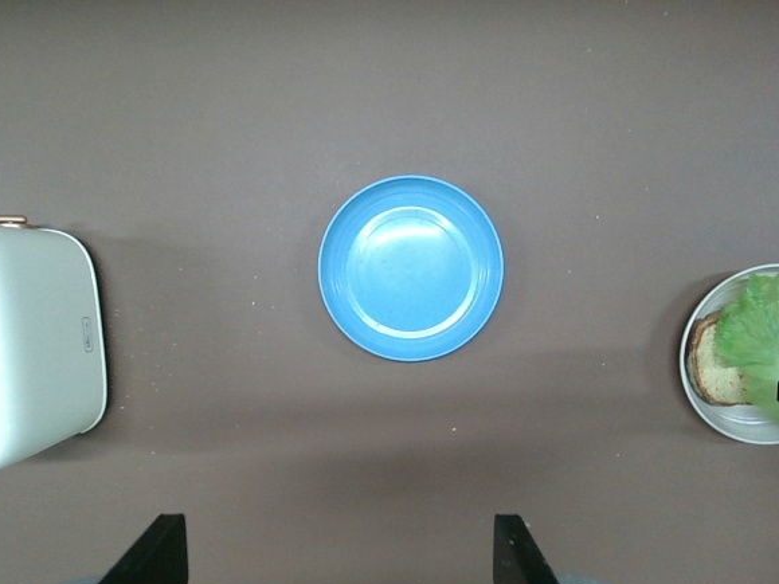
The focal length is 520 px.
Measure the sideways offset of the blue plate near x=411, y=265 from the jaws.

It comes to 5.0 centimeters to the right.

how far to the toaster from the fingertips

It measures 41.9 centimeters.

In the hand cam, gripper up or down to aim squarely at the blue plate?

The answer is up.

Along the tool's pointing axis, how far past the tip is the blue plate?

I'd say 41.7 centimeters.

